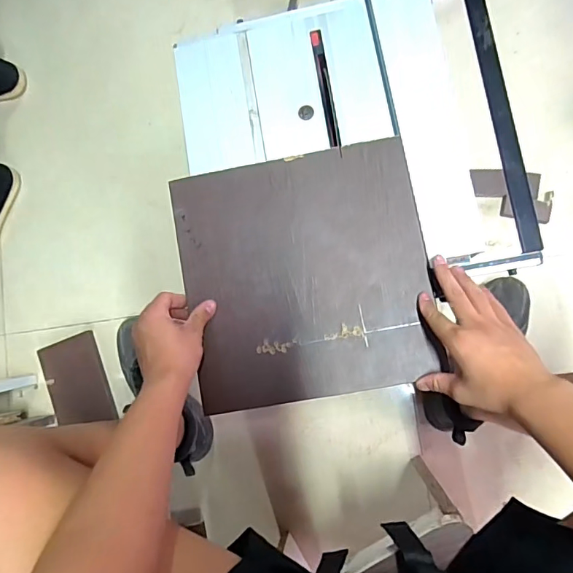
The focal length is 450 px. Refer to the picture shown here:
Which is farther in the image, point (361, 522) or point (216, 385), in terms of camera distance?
point (361, 522)

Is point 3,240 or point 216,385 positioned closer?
point 216,385

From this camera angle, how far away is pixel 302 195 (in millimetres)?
569

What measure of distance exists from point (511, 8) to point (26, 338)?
3.883ft

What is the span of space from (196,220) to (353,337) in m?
0.246

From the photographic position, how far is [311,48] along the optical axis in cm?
61.2

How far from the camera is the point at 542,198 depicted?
83.7cm

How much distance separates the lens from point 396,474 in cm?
82.7

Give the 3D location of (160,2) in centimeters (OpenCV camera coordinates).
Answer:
(-27.8, -62.4, 99.6)

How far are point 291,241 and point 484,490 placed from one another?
0.594 metres

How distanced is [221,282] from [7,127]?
76.2cm

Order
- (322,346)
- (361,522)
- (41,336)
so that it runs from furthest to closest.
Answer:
(41,336) > (361,522) > (322,346)

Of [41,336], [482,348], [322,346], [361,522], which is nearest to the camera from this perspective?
[482,348]

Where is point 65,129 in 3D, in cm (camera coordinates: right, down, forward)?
(-48.0, -34.1, 98.4)

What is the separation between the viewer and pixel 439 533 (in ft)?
1.670

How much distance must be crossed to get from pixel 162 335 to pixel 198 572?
22.6cm

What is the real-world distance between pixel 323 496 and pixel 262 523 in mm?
122

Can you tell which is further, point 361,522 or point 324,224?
point 361,522

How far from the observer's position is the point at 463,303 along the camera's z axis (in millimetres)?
488

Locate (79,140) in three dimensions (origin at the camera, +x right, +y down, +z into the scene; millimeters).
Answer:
(-446, -315, 977)

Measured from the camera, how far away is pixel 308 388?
21.49 inches

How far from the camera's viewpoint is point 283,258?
56.3 centimetres

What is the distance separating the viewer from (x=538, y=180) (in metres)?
0.833
